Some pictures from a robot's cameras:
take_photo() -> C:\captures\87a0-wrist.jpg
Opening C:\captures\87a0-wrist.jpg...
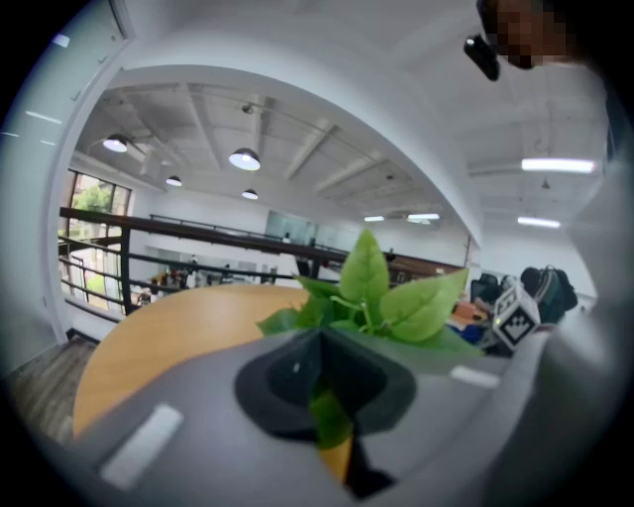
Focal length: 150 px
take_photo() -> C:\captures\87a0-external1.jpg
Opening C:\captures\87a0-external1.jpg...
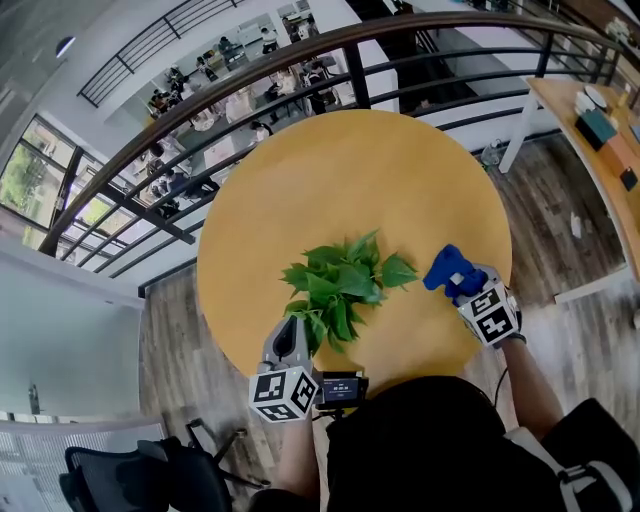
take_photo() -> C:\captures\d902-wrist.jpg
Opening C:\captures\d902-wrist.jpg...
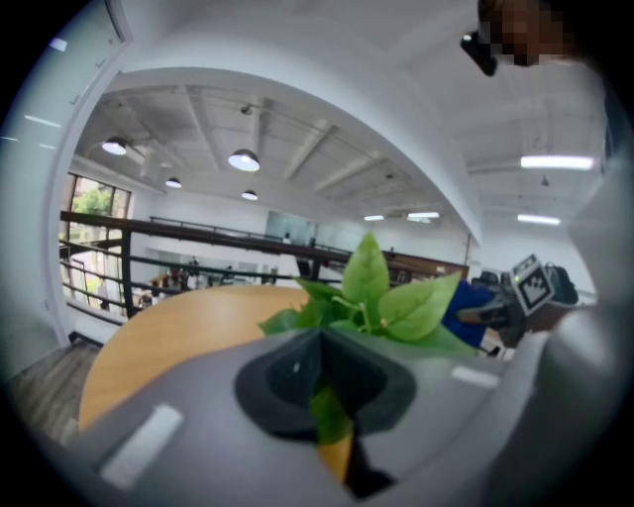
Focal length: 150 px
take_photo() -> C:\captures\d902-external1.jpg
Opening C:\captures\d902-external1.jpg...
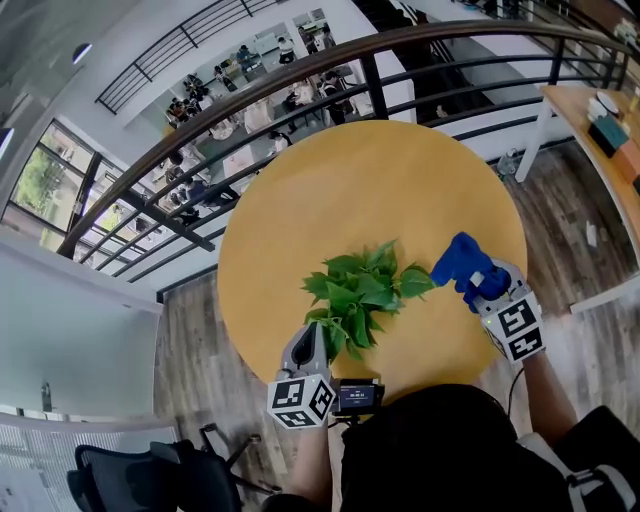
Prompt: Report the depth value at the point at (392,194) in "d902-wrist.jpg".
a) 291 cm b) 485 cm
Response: b) 485 cm

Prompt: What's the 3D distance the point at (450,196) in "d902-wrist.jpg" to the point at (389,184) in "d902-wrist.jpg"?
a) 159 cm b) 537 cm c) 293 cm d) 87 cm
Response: c) 293 cm

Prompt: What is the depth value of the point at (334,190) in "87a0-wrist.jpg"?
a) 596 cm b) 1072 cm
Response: a) 596 cm

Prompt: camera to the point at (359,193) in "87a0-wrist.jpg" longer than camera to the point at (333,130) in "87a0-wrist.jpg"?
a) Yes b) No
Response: a) Yes

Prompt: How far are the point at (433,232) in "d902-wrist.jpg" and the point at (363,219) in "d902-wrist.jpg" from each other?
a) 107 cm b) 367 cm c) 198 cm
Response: b) 367 cm

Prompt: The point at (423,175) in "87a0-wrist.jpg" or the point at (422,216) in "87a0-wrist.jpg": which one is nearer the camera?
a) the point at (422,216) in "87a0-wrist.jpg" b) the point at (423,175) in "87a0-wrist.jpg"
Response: b) the point at (423,175) in "87a0-wrist.jpg"

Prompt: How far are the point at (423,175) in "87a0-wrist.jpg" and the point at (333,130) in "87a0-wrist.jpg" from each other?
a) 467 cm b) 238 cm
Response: b) 238 cm

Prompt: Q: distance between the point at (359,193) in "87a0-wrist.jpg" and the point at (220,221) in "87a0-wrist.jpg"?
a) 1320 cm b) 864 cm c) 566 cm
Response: c) 566 cm

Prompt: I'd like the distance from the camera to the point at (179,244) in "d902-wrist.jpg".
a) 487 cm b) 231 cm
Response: a) 487 cm

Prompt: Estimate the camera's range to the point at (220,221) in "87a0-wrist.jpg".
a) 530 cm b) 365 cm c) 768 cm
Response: a) 530 cm

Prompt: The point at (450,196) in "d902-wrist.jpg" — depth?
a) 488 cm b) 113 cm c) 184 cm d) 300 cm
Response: c) 184 cm

